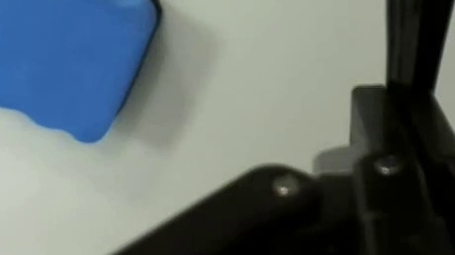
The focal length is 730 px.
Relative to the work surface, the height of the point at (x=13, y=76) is 22 millimeters.
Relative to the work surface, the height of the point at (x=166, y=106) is 0 millimeters.
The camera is 235 millimeters above the work surface.
